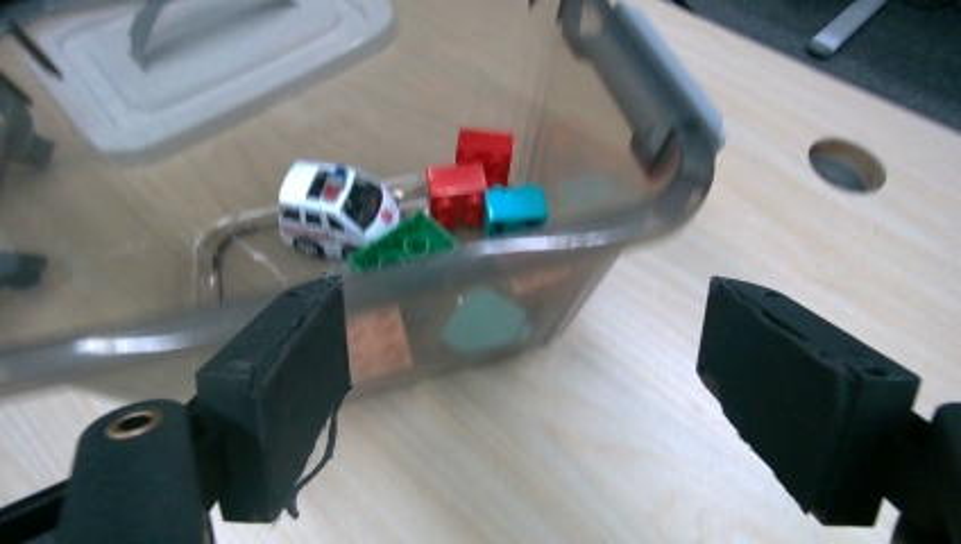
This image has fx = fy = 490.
the white toy car at <338, 214> how wide Answer: ~61 mm
